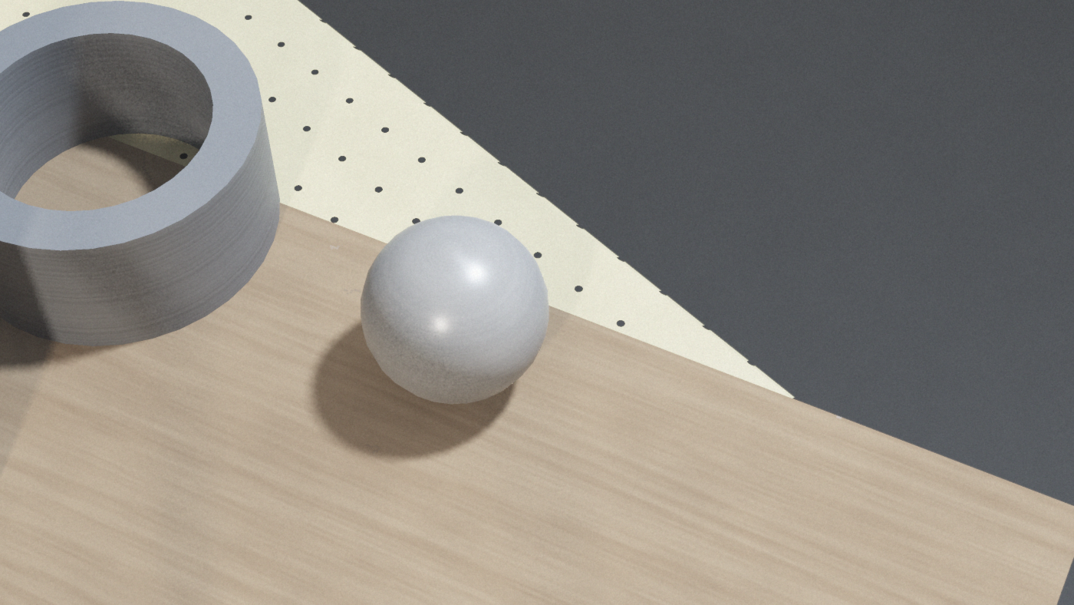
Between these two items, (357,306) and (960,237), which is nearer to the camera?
(357,306)

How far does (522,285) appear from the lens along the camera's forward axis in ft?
1.765

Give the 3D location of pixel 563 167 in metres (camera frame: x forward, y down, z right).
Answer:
(1.829, -0.133, 0.026)

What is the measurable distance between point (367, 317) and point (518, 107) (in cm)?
135.3

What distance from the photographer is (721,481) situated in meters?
0.552

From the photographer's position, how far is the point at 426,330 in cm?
52.9

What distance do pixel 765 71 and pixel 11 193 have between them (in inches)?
53.80

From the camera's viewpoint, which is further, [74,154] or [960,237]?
[960,237]

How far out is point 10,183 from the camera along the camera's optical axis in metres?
0.617

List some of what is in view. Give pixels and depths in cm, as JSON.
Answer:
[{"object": "ball", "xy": [454, 309], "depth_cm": 52.8}]

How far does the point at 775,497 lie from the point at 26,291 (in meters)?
0.236

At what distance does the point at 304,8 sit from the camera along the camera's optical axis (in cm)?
67.8

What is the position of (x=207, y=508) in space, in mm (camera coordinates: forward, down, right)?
(548, 61, -98)

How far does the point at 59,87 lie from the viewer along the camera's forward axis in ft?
2.015

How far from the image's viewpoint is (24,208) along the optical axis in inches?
21.91

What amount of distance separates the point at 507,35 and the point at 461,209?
1348mm

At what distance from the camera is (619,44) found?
1.932 metres
